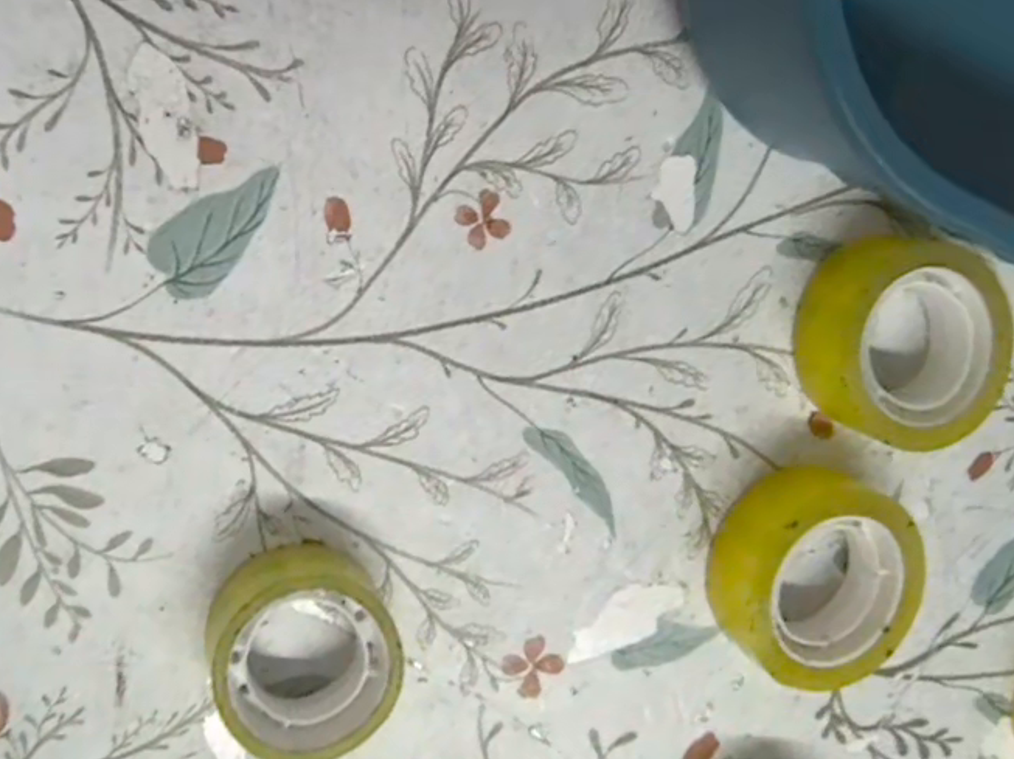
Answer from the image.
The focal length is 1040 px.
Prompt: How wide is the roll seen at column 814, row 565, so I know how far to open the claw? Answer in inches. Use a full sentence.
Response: Side to side, the width of the roll seen at column 814, row 565 is about 2.1 inches.

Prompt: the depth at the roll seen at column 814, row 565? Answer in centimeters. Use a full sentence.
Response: The roll seen at column 814, row 565 lies at roughly 26.7 centimeters from the camera.

